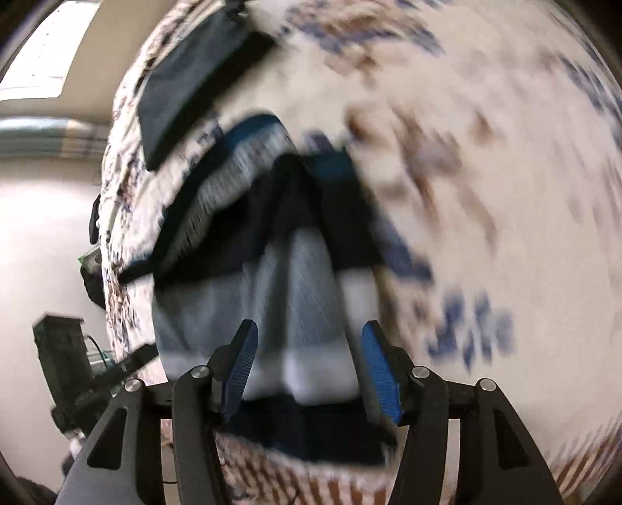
### Straight-line distance, the surface at (293, 180) to the surface at (159, 121) in centimetres? Roughly is fine.
Just about 37 centimetres.

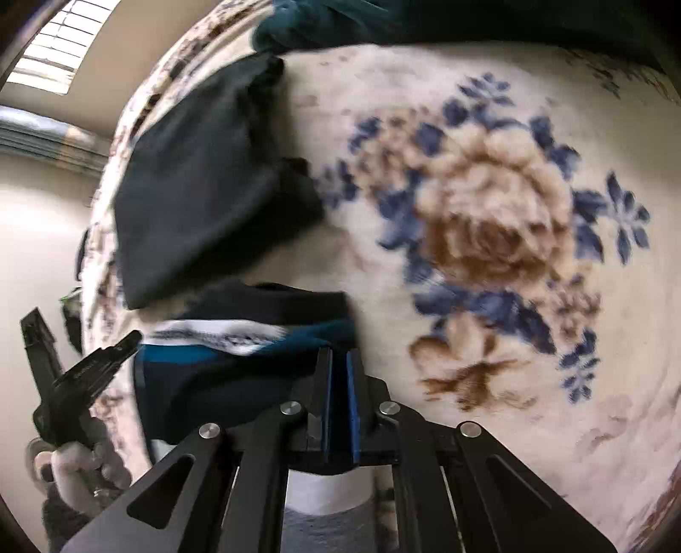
### Straight-line distance, the surface at (166, 143) to the surface at (516, 436) in centimetres? Roughly is fine.
Just about 49 centimetres.

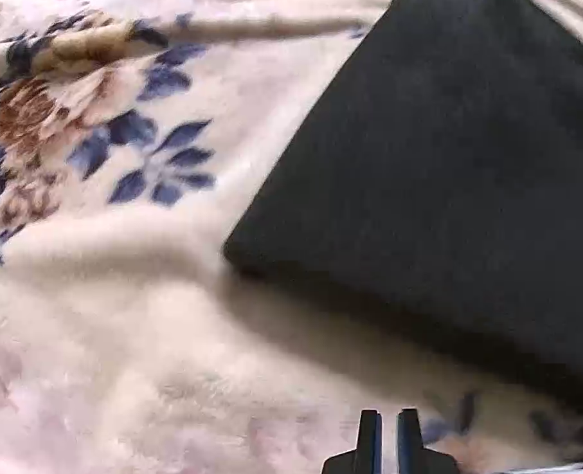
### Straight-line distance, the surface at (166, 95) to the surface at (492, 101) in centimetres? Roughly is fine.
Just about 16 centimetres.

